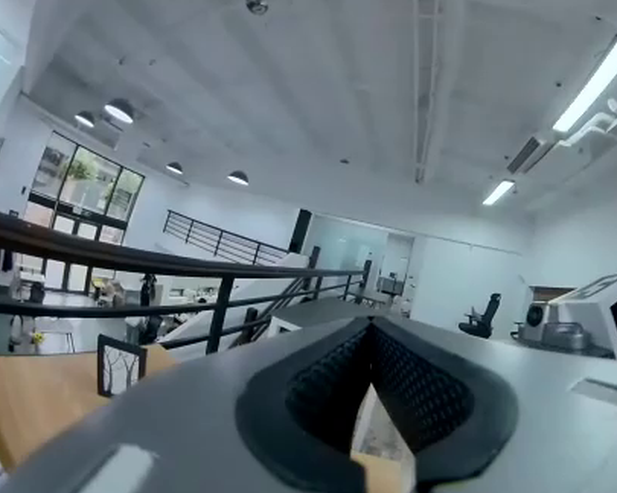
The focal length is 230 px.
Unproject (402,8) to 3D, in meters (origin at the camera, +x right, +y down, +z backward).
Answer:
(0.775, -2.322, -1.384)

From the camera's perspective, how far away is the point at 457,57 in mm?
1587

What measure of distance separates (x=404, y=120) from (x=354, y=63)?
1.358 meters

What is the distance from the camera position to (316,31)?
2.090m

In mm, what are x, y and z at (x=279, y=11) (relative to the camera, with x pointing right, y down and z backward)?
(-538, -2711, -1942)

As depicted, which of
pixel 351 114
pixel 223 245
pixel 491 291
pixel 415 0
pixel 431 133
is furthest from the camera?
pixel 223 245

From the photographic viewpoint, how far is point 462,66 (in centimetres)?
167.2

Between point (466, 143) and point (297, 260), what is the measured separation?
13.683 feet

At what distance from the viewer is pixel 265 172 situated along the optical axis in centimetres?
668.4

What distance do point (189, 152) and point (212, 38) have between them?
5.540 m

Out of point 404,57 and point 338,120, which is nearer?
point 404,57

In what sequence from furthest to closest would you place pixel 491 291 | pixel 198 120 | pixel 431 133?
1. pixel 198 120
2. pixel 491 291
3. pixel 431 133

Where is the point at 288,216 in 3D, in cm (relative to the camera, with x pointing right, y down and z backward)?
(-55.2, -80.1, -636.3)

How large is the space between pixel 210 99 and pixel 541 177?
638.5cm

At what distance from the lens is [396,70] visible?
7.351 feet

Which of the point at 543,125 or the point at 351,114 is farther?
the point at 351,114

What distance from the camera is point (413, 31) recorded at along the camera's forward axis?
144.6cm

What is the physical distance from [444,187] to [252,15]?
5191 millimetres

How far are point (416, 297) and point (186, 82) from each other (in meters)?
7.035

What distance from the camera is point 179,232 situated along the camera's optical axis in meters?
7.802

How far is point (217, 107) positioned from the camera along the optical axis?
4.746 m

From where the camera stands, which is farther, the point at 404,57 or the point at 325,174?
the point at 325,174

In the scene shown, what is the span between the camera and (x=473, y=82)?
5.937 feet
